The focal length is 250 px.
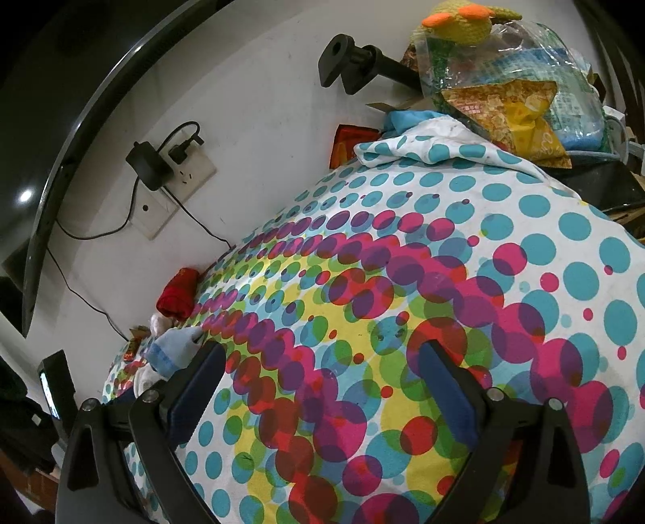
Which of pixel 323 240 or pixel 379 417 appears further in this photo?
pixel 323 240

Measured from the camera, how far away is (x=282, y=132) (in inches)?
12.32

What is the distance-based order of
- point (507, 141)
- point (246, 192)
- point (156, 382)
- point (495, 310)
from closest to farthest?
point (495, 310) < point (507, 141) < point (156, 382) < point (246, 192)

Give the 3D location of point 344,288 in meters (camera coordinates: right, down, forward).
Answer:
(0.017, 0.011, 0.184)

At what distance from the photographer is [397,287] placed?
0.508 feet

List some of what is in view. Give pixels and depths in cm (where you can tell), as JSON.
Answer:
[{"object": "black bracket", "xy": [350, 67]}, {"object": "cloth", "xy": [443, 282], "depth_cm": 13.6}, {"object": "knitted toy", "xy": [463, 20]}]

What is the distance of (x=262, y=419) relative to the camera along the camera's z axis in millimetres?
148

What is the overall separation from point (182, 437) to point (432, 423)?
0.103 meters

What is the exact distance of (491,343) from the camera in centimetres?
9.6

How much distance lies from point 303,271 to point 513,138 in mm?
235

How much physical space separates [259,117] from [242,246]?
0.650 ft

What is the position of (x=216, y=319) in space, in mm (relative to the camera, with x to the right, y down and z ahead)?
(-127, 55, 281)

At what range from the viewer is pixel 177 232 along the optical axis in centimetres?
36.1

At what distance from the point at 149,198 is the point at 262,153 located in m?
0.194

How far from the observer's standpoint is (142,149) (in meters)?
0.239

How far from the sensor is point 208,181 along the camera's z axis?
32.8cm

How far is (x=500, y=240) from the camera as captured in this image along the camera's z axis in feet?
0.408

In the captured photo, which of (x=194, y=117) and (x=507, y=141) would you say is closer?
(x=507, y=141)
